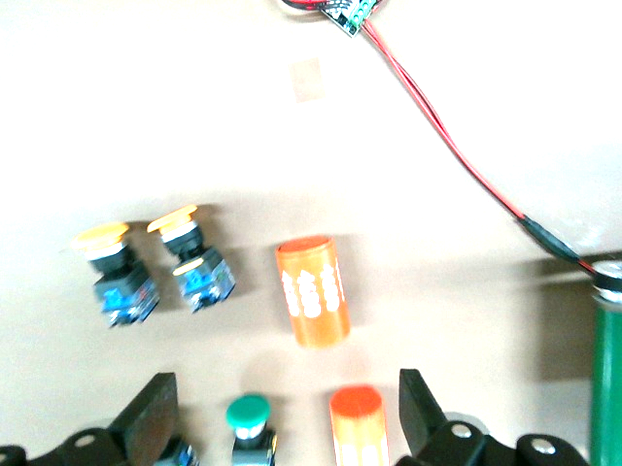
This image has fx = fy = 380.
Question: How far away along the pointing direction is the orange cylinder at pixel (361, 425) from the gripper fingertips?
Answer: 0.132 m

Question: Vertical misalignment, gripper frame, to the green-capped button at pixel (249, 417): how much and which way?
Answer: down: 0.107 m

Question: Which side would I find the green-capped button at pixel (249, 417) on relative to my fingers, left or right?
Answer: left

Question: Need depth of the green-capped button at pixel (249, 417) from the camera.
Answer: 0.323 m

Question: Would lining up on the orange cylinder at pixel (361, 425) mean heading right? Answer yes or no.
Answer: yes

